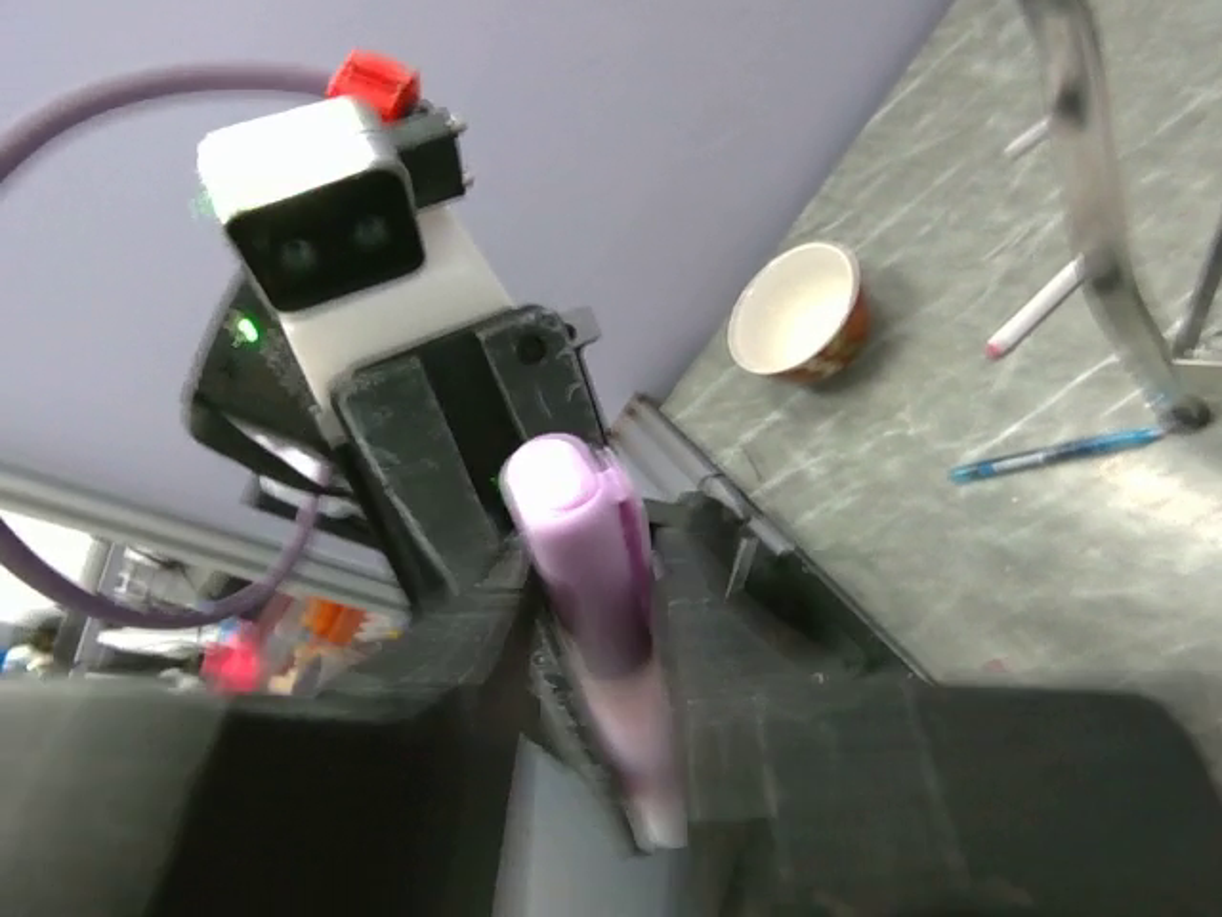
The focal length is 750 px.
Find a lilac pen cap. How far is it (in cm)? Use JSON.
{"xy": [575, 505], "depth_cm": 11.2}
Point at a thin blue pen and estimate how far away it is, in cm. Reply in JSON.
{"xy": [1104, 444], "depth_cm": 43.7}
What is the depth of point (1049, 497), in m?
0.453
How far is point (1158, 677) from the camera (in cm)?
38.0
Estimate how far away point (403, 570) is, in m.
0.206
